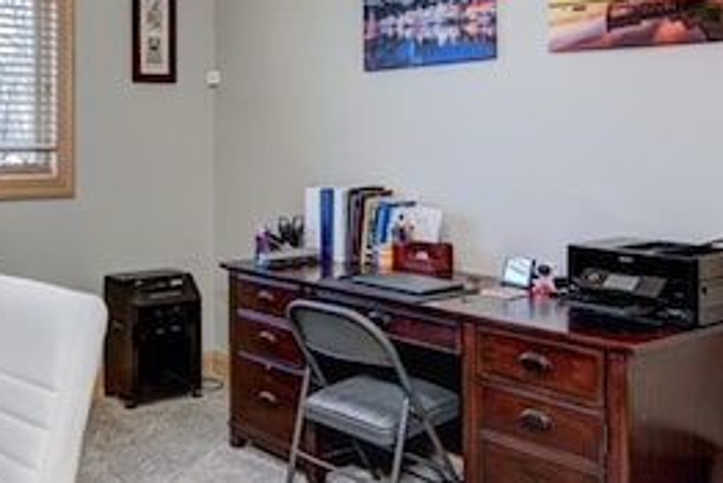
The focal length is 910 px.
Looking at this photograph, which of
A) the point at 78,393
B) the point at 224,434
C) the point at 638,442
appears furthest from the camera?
the point at 224,434

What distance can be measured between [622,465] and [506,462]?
361mm

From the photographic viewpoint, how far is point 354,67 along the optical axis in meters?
4.00

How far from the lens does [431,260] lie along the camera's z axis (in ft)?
11.3

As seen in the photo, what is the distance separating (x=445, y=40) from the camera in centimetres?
360

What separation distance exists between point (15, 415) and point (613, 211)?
221 cm

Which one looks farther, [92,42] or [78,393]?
[92,42]

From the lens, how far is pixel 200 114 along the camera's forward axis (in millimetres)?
4690

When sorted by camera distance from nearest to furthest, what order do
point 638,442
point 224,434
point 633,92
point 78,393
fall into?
point 78,393, point 638,442, point 633,92, point 224,434

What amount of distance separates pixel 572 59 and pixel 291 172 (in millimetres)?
1564

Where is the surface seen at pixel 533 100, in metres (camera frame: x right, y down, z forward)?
(0.60, -0.51, 3.37)

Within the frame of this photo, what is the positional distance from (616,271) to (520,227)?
0.71m

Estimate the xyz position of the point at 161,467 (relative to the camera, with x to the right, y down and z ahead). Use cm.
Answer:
(-77, 86, 347)

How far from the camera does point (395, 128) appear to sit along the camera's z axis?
3.86m

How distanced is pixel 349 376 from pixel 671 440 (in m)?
1.28

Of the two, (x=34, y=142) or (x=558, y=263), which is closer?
(x=558, y=263)

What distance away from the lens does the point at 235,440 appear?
3.74 metres

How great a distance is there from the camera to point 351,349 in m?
2.90

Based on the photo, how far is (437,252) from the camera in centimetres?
345

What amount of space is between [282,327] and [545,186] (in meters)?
1.08

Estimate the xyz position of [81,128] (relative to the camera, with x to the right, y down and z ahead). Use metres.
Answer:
(-1.36, -0.54, 4.21)

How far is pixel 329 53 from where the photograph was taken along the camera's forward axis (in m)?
4.11

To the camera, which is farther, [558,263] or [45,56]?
[45,56]
